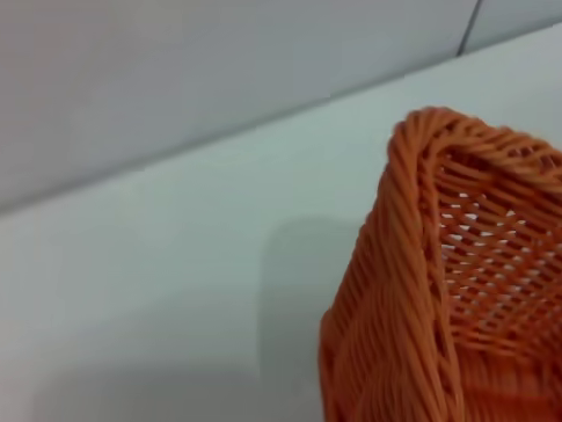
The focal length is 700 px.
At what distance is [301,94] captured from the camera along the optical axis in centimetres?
43.5

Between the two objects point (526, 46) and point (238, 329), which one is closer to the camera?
point (238, 329)

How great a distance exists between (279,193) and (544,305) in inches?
5.88

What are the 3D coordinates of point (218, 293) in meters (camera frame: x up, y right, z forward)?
(-0.043, -0.032, 0.361)

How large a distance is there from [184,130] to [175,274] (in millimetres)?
91

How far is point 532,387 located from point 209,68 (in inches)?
8.92

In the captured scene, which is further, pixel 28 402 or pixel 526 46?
pixel 526 46

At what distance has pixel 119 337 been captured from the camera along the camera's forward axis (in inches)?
13.52

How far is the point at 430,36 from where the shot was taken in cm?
45.0

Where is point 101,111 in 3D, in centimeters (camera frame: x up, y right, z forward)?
(5.2, -9.4, 36.6)

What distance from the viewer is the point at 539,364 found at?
343 millimetres

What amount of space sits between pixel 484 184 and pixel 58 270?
8.42 inches

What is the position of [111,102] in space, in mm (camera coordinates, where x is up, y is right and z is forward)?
(56, -88, 365)

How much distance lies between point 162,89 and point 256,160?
0.233 feet

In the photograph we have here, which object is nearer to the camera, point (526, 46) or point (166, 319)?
point (166, 319)

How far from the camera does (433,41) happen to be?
0.46 meters

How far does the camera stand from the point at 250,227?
385mm

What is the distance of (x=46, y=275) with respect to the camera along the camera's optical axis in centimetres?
36.0

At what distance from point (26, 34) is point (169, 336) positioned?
155 millimetres

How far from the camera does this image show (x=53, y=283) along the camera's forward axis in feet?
1.17

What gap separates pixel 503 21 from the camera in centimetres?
47.5
